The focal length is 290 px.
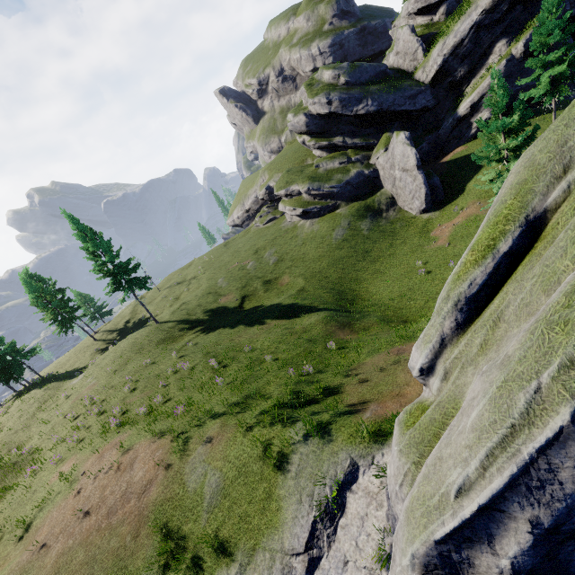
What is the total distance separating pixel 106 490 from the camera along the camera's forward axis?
535 inches

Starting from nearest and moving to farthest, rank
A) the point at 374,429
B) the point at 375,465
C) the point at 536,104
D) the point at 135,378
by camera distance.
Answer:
the point at 375,465
the point at 374,429
the point at 135,378
the point at 536,104

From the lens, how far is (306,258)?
3559cm

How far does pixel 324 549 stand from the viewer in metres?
7.98

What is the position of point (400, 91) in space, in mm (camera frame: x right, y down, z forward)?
(13200, -22981, 33656)

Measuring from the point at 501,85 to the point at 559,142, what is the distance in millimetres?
17925

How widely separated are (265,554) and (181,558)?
359 centimetres

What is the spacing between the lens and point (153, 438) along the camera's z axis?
1513 cm

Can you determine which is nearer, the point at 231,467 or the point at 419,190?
the point at 231,467

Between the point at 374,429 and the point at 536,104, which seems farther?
the point at 536,104

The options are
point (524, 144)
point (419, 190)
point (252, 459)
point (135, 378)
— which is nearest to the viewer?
point (252, 459)

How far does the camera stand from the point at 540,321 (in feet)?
10.7

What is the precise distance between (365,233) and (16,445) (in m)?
40.0

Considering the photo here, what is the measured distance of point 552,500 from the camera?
310 centimetres

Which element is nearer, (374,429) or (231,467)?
(374,429)

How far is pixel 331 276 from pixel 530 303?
91.2 feet

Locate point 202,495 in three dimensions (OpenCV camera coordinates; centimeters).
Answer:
(-329, 805, 1112)

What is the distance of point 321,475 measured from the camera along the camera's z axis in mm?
9164

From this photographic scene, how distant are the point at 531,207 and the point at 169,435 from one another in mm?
16745

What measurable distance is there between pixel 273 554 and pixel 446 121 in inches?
1669

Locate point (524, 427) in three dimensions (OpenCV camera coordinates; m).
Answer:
(2.56, 1.51, 3.11)

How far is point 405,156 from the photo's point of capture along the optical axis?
103 feet

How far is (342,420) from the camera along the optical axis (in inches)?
415
